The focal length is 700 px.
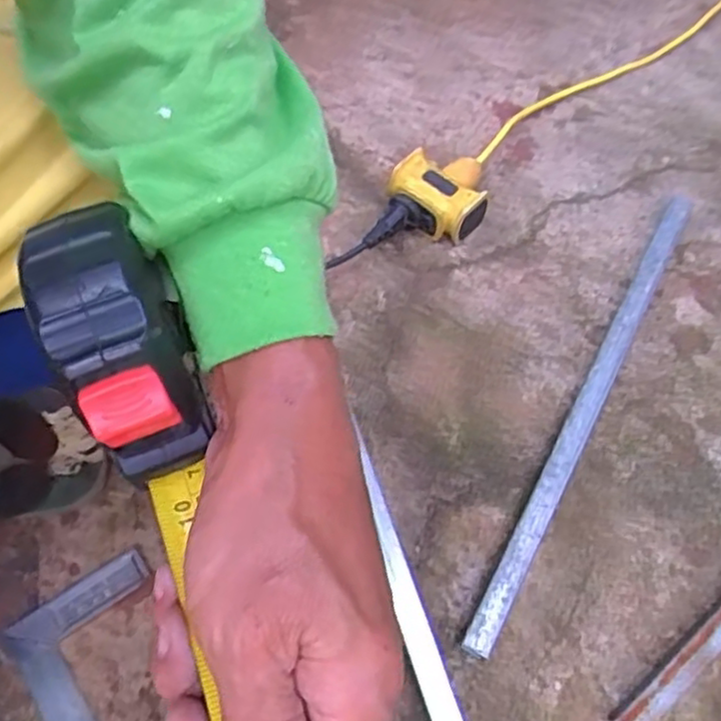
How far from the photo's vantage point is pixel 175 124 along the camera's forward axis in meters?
0.214

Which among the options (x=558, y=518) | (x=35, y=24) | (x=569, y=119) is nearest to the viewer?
(x=35, y=24)

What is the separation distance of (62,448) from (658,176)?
1.902ft

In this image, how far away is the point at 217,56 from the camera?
0.217 m

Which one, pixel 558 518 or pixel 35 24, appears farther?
pixel 558 518

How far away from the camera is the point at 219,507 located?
0.648ft

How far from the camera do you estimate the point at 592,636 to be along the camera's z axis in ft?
1.605

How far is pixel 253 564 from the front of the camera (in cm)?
18.9

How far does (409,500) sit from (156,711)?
22.5 cm

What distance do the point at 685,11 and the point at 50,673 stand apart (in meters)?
0.860

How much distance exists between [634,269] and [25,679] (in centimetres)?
57.1

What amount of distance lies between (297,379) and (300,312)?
2.0 centimetres

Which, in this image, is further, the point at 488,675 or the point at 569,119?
the point at 569,119

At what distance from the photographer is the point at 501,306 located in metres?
0.613

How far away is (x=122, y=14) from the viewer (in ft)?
0.705

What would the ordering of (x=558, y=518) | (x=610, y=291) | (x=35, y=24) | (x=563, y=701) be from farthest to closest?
(x=610, y=291) > (x=558, y=518) > (x=563, y=701) > (x=35, y=24)

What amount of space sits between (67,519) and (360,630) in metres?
0.408

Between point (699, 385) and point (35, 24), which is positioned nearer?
point (35, 24)

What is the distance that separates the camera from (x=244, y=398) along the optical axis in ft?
0.683

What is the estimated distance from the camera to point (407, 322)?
0.608m

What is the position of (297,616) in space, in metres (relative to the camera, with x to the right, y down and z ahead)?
(-0.017, 0.068, 0.186)

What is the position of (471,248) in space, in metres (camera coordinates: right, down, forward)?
(0.101, -0.102, 0.638)

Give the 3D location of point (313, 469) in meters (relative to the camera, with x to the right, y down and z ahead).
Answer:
(-0.013, 0.031, 0.199)
